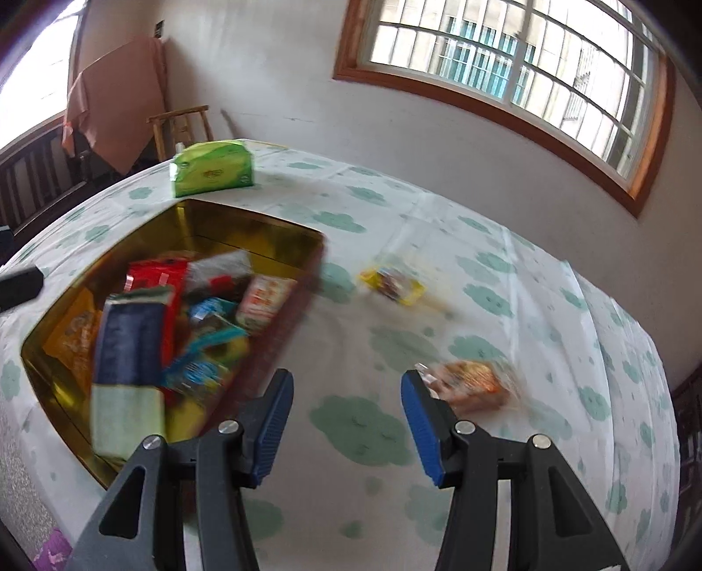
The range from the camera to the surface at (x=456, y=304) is 26.5 centimetres.
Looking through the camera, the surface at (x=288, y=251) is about 24.2 centimetres away.
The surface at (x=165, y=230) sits 22.6 centimetres from the camera.
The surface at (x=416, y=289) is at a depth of 24.3 centimetres.
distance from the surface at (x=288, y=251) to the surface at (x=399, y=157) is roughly 104.1 centimetres
